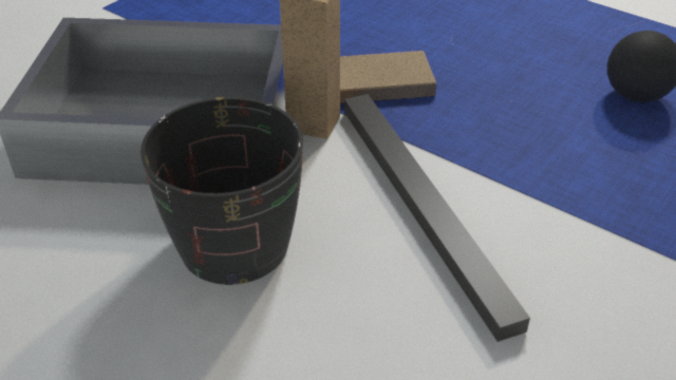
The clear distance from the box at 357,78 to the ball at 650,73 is 10.2cm.
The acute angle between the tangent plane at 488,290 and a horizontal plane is 0°.
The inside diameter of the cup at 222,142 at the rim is 6.8cm.
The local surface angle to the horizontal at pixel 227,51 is 90°.
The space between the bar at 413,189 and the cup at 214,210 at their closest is 6.1cm.
